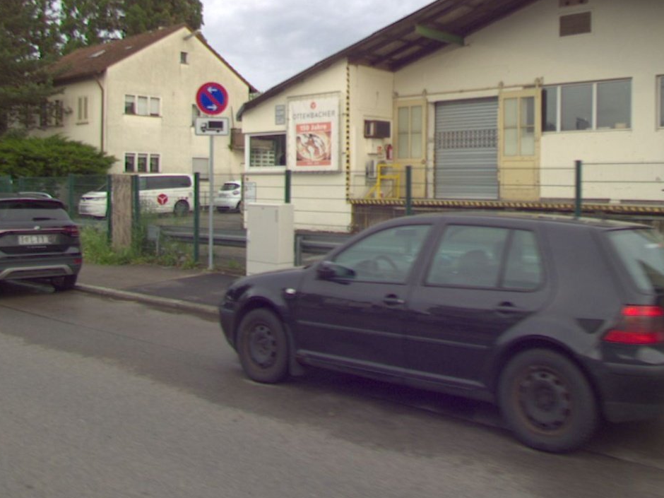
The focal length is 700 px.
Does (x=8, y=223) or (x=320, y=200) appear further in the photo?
(x=320, y=200)

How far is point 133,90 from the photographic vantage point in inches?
1345

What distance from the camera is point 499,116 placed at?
18894 mm

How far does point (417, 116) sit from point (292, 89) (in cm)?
396

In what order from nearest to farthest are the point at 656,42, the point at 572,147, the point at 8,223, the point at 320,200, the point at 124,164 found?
the point at 8,223 → the point at 656,42 → the point at 572,147 → the point at 320,200 → the point at 124,164

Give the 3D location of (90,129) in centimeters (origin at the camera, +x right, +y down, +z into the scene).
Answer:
(-1161, -564, 3429)

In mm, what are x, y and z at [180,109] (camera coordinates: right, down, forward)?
(-7758, -7003, 36089)

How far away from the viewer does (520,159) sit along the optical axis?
18.6 metres

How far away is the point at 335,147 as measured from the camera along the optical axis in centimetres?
2030

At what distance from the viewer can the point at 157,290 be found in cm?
1126

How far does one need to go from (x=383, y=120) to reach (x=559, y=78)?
5.60 m

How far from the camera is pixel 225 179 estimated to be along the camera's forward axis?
38.5 m

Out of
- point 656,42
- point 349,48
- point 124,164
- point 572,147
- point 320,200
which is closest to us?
point 656,42

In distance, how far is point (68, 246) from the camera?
11406mm

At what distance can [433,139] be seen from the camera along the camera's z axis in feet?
68.7

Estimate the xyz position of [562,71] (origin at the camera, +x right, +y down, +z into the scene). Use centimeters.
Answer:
(597, -445, 1761)

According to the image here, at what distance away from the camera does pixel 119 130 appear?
111ft

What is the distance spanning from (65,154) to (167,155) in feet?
20.7

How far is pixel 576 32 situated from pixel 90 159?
2279 cm

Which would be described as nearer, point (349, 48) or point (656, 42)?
point (656, 42)

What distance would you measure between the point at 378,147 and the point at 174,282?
1024cm

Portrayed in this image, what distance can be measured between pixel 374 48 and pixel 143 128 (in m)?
18.7

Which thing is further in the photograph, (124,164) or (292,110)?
(124,164)
